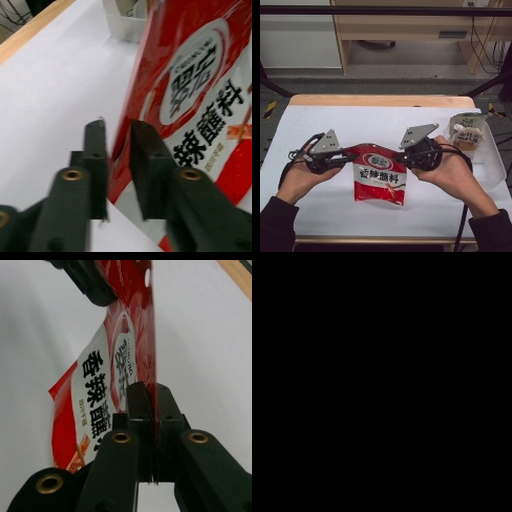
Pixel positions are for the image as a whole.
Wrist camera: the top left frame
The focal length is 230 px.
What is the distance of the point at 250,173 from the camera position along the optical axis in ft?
0.772

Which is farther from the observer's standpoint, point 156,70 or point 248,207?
point 248,207

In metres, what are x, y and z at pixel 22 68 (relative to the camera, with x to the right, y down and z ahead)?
(-0.184, -0.102, 0.383)

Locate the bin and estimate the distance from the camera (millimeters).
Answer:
(123, 26), 393 millimeters

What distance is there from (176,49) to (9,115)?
0.908 ft

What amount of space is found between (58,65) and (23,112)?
110mm

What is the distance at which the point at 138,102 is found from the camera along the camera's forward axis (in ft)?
0.336

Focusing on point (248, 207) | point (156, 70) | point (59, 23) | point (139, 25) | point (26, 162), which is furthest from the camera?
point (59, 23)

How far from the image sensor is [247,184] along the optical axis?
23.4 cm

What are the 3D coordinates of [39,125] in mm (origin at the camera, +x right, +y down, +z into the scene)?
(-120, -1, 303)

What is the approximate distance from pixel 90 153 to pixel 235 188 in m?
0.192

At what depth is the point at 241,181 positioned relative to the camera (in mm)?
230

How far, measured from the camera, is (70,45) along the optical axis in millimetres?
418

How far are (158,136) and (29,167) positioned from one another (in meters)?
0.220

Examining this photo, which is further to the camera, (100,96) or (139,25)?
(139,25)

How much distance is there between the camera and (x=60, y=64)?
384 millimetres

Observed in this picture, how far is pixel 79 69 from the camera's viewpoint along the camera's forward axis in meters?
0.373

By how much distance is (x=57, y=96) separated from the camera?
336mm
